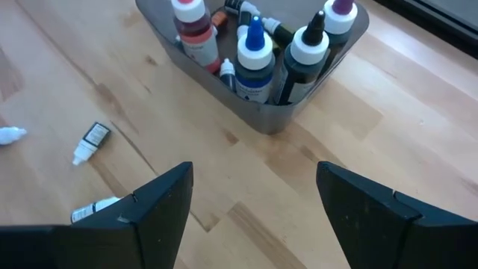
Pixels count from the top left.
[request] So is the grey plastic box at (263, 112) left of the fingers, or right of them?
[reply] right
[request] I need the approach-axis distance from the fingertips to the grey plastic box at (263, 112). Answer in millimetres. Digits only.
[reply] 110
